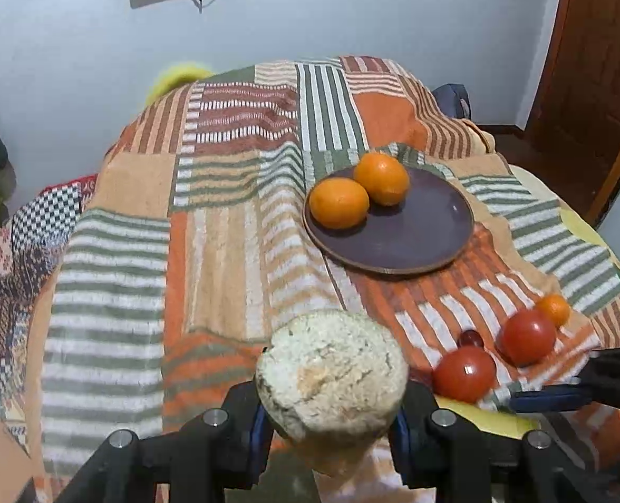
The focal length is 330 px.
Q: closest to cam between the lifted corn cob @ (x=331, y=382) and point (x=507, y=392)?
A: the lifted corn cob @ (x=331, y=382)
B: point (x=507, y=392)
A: A
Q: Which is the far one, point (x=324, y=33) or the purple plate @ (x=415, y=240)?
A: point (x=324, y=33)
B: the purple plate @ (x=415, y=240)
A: A
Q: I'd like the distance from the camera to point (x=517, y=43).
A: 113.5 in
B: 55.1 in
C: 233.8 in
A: B
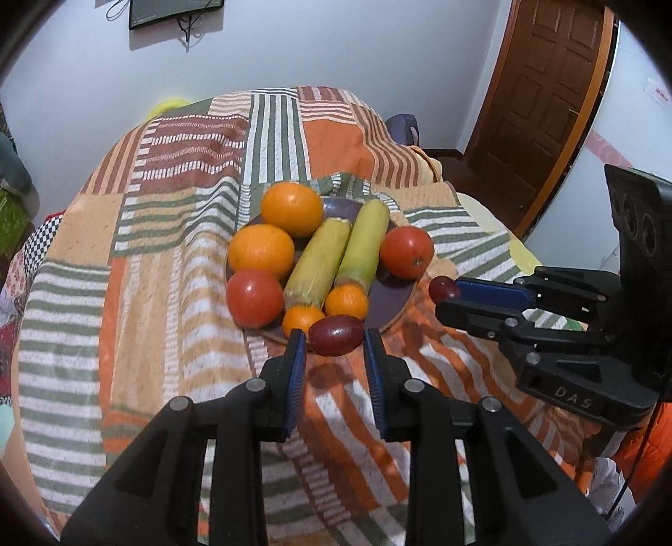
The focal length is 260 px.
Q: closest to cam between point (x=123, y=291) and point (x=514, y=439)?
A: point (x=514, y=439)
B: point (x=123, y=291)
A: A
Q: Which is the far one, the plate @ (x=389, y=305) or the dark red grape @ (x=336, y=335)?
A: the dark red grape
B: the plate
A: B
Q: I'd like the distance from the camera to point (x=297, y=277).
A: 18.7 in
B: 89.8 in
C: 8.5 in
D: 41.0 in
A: C
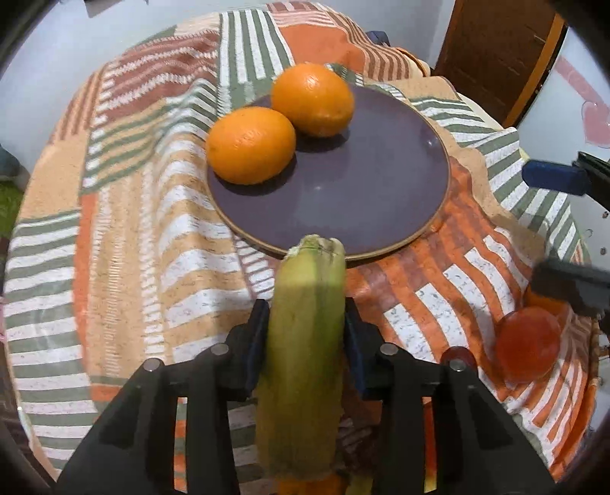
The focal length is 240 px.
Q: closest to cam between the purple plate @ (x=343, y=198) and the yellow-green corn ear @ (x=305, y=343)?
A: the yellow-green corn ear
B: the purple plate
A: A
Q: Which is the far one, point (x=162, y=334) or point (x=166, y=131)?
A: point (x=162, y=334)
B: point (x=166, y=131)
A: B
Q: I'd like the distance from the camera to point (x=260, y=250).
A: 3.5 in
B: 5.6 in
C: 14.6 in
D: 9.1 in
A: B
